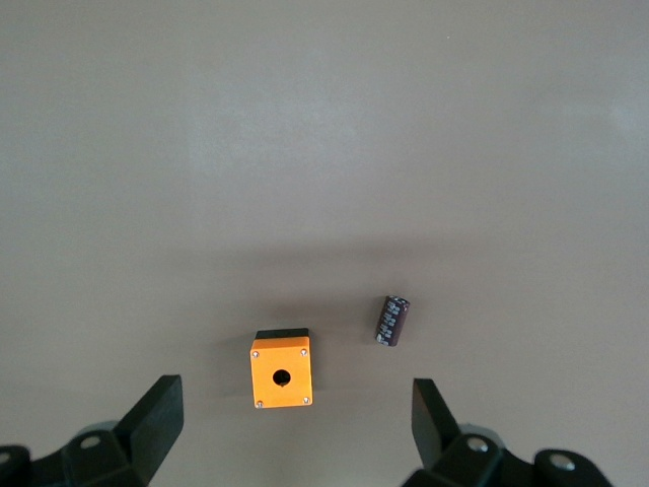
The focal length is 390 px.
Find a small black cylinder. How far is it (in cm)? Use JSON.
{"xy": [395, 306], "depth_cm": 51.2}
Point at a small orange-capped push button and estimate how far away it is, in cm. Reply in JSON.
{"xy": [280, 352], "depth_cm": 47.6}
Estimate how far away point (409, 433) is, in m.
0.566
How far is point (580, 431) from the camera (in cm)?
58.1
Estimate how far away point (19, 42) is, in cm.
45.3
